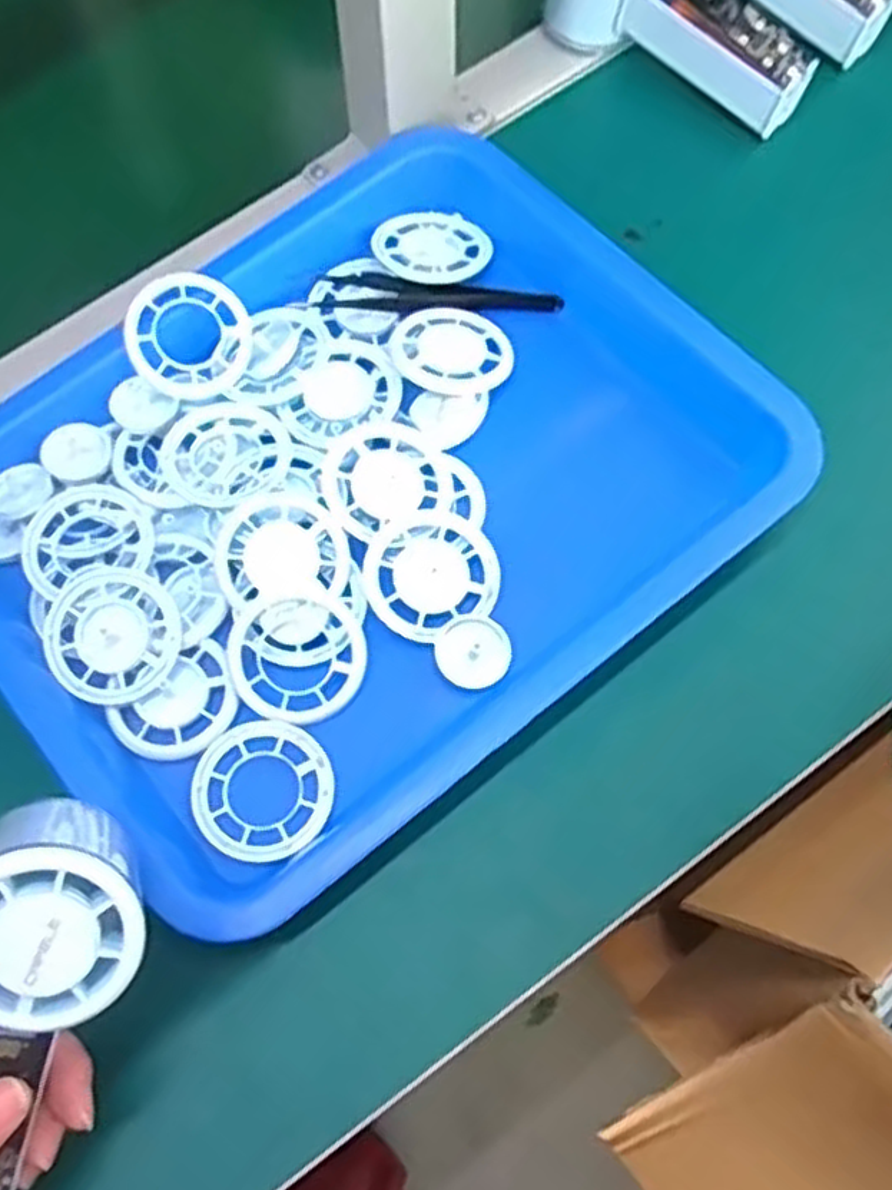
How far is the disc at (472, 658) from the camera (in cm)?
39.4
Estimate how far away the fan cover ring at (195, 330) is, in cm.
44.0
